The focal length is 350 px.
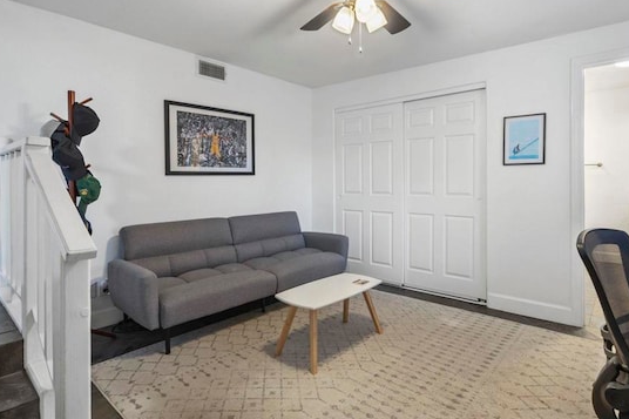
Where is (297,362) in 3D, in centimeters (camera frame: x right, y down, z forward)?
(-11, 107, 250)

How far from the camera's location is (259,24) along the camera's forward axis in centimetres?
284

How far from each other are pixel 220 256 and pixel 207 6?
2.18 m

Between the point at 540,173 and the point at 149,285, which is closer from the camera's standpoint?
the point at 149,285

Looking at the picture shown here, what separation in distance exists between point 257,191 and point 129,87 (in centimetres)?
170

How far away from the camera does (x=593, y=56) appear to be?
9.16ft

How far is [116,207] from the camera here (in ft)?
10.4

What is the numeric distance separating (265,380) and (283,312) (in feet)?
3.93

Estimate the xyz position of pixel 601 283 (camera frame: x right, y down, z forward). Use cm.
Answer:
(102, 26, 120)

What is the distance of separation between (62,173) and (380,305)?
294cm

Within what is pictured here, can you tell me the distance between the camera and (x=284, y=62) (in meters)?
3.80

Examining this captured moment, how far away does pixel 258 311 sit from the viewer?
350 cm

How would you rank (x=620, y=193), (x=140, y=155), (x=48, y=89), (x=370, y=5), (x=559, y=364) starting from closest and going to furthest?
(x=370, y=5) → (x=559, y=364) → (x=48, y=89) → (x=140, y=155) → (x=620, y=193)

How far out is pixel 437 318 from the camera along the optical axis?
3220 millimetres

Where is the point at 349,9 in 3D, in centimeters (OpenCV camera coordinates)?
(22, -123, 211)

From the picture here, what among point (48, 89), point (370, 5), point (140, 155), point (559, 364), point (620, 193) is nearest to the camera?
point (370, 5)

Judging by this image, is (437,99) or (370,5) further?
(437,99)

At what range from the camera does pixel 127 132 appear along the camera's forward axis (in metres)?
3.20

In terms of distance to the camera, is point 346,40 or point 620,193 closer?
point 346,40

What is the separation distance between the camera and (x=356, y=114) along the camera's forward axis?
4482 mm

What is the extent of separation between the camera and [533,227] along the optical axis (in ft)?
10.4

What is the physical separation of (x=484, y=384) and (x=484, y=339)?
2.26ft

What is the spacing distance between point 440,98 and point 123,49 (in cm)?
314
